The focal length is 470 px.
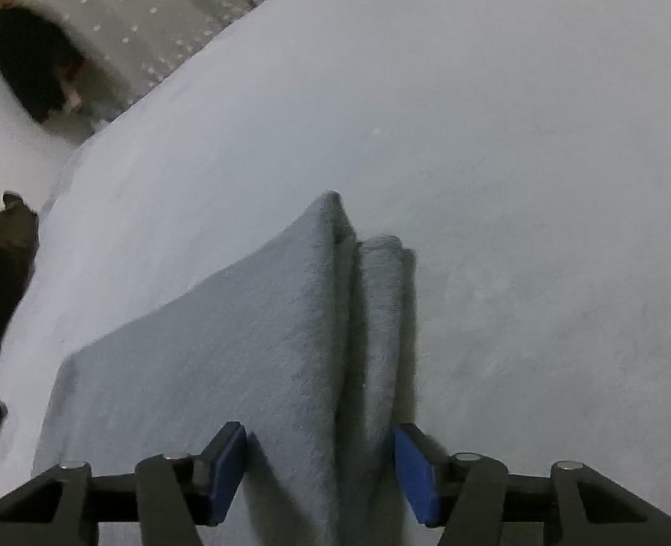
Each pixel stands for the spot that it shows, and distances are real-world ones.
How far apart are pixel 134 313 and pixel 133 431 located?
0.647 ft

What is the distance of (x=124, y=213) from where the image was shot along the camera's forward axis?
617 mm

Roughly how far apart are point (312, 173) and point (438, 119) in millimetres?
98

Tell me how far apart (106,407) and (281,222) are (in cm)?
16.1

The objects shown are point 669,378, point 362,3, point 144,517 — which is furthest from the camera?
point 362,3

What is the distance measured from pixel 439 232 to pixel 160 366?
150 mm

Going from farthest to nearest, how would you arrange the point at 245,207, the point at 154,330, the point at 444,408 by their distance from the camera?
the point at 245,207, the point at 154,330, the point at 444,408

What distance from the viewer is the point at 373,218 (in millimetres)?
254

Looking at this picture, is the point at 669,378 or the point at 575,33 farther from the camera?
the point at 575,33

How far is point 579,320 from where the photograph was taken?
14.8 centimetres

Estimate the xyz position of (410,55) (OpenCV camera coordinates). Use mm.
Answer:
(63, -184, 362)

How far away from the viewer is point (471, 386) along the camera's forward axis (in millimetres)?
159

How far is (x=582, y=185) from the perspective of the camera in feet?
0.595

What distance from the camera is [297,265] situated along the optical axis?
0.631 feet

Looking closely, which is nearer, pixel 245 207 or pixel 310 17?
pixel 245 207

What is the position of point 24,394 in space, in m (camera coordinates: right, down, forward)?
(-0.388, 0.141, 0.477)

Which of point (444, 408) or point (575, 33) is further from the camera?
point (575, 33)

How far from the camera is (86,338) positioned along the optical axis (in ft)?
1.401

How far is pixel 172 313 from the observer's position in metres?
0.241

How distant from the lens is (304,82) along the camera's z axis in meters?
0.478

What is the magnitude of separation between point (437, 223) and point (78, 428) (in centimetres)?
23.4

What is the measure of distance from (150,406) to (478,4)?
0.403 m

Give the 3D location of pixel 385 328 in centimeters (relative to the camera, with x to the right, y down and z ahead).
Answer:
(1.8, 2.0, 17.1)
